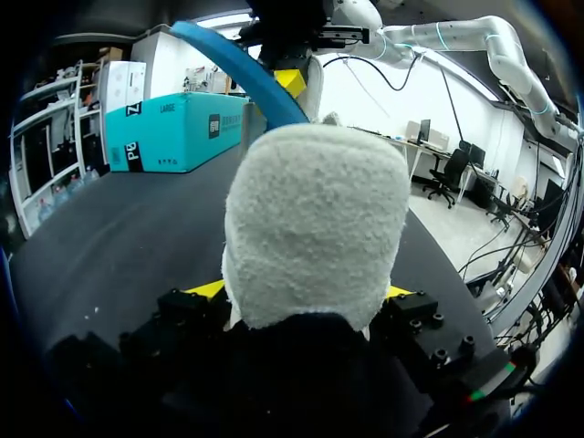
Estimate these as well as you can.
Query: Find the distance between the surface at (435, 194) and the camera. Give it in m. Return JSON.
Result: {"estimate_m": 2.78}
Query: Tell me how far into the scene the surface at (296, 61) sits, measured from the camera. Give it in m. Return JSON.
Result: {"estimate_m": 0.13}
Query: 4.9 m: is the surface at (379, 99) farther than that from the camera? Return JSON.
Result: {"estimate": false}
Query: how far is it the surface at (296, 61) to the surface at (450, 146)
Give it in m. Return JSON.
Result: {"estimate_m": 4.29}
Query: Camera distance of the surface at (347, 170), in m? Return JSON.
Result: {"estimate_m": 0.05}
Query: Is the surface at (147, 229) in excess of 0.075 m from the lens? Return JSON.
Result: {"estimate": true}
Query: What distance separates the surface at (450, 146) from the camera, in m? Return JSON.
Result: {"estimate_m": 2.84}
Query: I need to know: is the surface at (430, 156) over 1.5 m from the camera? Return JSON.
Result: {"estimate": true}
